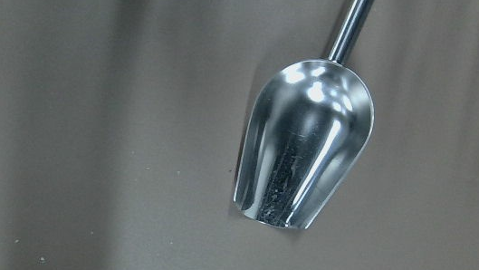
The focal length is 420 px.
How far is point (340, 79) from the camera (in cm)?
32.8
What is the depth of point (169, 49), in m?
0.358
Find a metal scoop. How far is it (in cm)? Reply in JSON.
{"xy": [307, 147], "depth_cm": 34.7}
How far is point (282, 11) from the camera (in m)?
0.363
